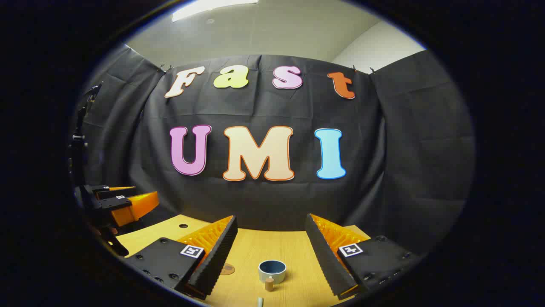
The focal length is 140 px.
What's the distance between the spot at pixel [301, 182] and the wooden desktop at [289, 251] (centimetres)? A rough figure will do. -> around 41 centimetres
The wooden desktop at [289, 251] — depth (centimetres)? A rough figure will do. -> around 47 centimetres
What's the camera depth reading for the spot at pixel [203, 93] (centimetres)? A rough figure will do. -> around 72 centimetres
